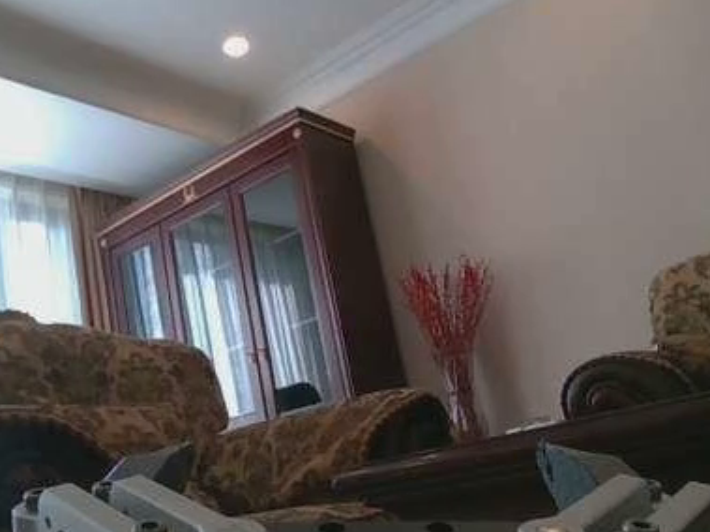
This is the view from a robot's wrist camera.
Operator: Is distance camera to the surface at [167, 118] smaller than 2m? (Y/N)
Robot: N
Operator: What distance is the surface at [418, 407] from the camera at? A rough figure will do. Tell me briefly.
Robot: Its depth is about 1.6m.
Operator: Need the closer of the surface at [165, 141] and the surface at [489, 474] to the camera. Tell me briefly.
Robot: That's the surface at [489, 474].
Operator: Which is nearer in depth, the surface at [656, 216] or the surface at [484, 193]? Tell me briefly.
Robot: The nearer one is the surface at [656, 216].
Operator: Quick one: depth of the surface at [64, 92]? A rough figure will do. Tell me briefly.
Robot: 3.1m, roughly.
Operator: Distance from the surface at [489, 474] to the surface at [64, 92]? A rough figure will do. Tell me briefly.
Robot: I'd say 2.9m.
